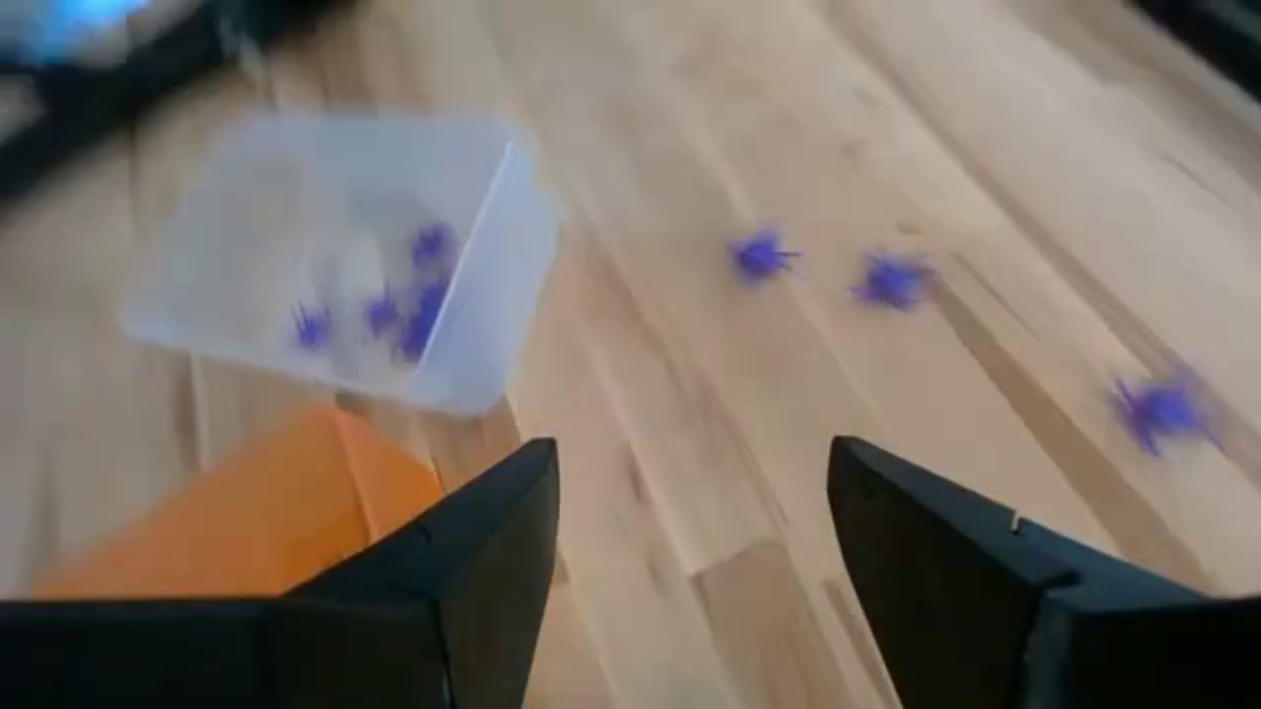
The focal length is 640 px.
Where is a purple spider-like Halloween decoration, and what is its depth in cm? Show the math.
Pixel: (414, 327)
Edge pixels: (404, 359), (434, 284)
Size in the image = √((434 − 404)² + (359 − 284)²) = 81 px
Actual size ≈ 4.1 cm
Depth = focal length × actual size ÷ size in the image = 640 × 4.1 ÷ 81 = 32.4 cm
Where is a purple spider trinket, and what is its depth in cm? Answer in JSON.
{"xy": [1163, 414], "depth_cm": 21.4}
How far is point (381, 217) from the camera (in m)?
0.358
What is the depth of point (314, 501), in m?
0.226
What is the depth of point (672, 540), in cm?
24.8
